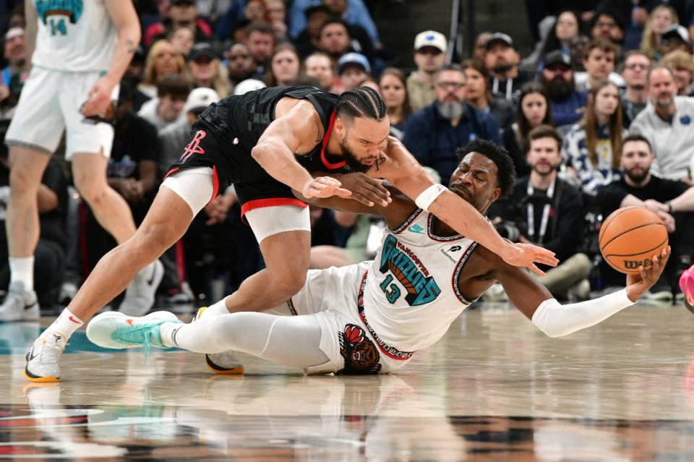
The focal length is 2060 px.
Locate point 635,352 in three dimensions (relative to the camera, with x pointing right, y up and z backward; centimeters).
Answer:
(142, -60, -1018)

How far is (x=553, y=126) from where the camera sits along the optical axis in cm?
1806

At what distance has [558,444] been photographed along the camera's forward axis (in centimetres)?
553

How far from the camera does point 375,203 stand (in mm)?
8250

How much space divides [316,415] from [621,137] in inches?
475

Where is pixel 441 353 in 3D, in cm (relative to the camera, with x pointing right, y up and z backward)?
(47, -61, -1027)

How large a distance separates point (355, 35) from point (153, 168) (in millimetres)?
7146

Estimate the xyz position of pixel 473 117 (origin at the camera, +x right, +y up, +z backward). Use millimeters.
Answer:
(1102, 991, -18031)

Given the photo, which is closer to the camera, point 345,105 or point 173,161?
point 345,105

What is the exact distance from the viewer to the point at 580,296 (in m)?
16.8

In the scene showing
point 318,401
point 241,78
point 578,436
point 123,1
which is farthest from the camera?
point 241,78

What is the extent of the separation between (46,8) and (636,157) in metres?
5.90

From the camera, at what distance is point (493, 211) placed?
1681cm

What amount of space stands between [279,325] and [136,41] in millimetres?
4966

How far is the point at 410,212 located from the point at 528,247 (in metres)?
0.92

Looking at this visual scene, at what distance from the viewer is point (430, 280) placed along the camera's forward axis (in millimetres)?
8305

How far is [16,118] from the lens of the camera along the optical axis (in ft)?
41.9

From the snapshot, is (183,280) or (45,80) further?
(183,280)

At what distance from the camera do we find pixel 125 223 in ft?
42.3

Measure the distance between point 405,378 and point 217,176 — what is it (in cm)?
122

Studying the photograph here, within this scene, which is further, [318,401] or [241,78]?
[241,78]

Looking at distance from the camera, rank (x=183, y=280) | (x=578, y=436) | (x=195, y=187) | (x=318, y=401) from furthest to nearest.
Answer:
(x=183, y=280)
(x=195, y=187)
(x=318, y=401)
(x=578, y=436)

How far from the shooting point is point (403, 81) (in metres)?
19.1
